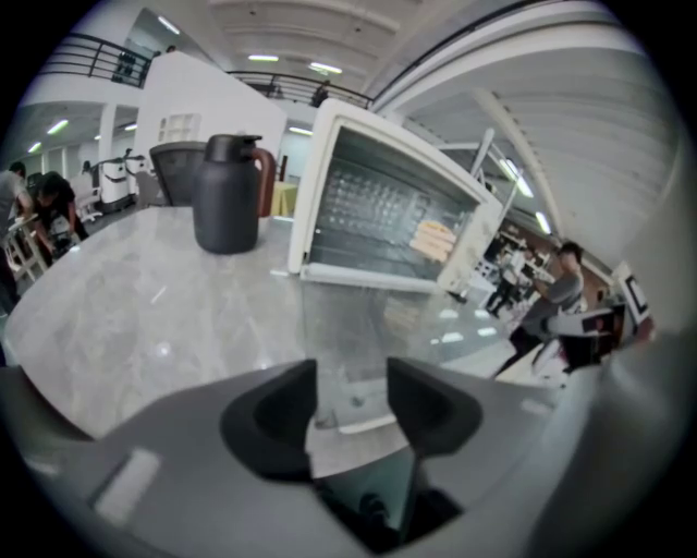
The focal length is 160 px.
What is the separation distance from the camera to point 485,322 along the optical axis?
35.0cm

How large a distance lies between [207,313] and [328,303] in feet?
0.556

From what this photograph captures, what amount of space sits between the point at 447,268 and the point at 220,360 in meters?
0.439

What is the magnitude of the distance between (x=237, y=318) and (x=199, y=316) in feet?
0.163

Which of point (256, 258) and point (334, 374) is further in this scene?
point (256, 258)

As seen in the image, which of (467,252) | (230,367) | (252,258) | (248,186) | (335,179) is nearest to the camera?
(230,367)

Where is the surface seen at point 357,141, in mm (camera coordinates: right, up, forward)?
(11, 206, 201)

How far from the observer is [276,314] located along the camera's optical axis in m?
0.205

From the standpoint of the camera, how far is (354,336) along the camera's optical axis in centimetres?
21.4

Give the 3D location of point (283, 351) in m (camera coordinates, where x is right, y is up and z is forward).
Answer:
(-0.073, -0.079, 0.165)

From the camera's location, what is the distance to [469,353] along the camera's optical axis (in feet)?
0.784

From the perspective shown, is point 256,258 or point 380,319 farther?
point 256,258

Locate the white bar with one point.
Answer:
[368,423]

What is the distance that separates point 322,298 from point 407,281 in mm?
189

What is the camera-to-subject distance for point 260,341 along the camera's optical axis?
16.5cm

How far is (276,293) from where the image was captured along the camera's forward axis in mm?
237

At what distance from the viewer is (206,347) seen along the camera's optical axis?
0.133 m

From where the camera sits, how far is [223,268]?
0.243 m
